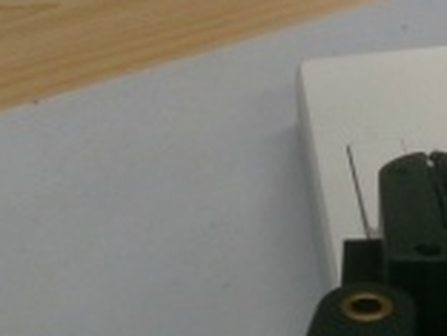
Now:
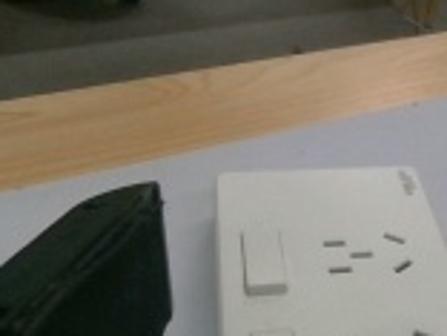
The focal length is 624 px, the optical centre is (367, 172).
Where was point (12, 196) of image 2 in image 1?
[28, 112]
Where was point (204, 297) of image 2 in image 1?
[299, 237]
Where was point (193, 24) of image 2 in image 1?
out of view
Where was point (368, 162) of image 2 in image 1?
out of view
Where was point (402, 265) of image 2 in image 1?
out of view
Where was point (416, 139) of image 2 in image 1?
out of view
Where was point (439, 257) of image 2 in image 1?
out of view
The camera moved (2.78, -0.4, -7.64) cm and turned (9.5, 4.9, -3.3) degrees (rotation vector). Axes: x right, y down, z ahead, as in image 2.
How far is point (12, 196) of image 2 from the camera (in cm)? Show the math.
Same point in image 1: (28, 112)
Lens distortion: small
Without the rotation = (28, 112) rotated by (-9.5, -4.9, 3.3) degrees = (-42, 193)
Parallax in x = -42 - 12 = -54 px
Pixels from centre = -42 - 367 = -409 px
Depth = (focal length × move right - pixels from centre × move ahead) / parallax = (624 × 2.78 - (-409) × (-7.64)) / (-54) = (1734.72 - 3124.76) / (-54) = -1390.04 / (-54) = 25.7 cm
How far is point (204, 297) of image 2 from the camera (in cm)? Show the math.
Same point in image 1: (299, 237)
Lens distortion: small
Without the rotation = (299, 237) rotated by (-9.5, -4.9, 3.3) degrees = (234, 340)
Parallax in y = 340 - 297 = 43 px
Pixels from centre = 340 - 172 = 168 px
Depth = (focal length × move down - pixels from centre × move ahead) / parallax = (624 × (-0.4) - 168 × (-7.64)) / 43 = (-249.6 - (-1283.52)) / 43 = 1033.92 / 43 = 24.0 cm
